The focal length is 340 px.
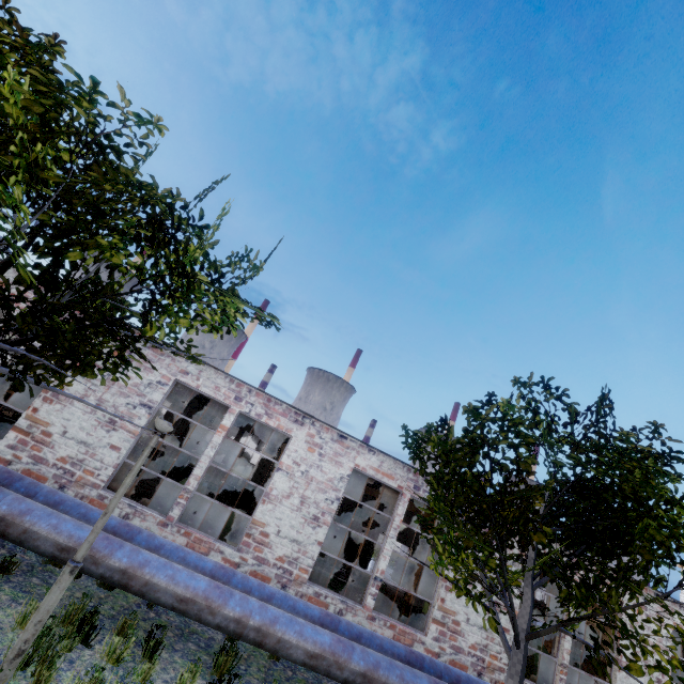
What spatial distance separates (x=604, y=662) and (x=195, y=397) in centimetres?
2970

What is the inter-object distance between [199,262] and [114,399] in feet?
19.8

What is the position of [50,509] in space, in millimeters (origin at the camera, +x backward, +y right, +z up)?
(-5715, -4867, -2795)

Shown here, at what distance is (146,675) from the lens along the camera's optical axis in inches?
196

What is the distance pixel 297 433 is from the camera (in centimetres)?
1001

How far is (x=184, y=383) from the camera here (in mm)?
9734

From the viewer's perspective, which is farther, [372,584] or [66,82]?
[372,584]

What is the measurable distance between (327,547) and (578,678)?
16757 mm

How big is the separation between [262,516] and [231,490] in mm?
12391

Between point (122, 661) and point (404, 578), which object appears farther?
point (404, 578)

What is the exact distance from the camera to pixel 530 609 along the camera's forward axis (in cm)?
573

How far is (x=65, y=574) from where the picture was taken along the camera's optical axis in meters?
4.37

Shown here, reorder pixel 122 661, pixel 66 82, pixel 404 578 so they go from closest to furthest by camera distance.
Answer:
1. pixel 66 82
2. pixel 122 661
3. pixel 404 578

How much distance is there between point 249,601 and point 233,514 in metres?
3.96

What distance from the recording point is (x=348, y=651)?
6016mm

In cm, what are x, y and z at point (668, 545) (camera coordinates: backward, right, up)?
(-454, 433, -270)

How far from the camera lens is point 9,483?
20.6 feet

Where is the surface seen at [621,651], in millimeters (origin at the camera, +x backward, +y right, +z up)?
(-4328, 3537, -3916)

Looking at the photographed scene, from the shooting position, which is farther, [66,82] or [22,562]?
[22,562]

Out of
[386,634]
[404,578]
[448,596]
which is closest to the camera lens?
[386,634]

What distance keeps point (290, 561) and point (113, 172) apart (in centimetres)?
936

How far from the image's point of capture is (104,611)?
20.0 feet

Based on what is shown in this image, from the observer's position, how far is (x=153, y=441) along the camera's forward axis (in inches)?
199
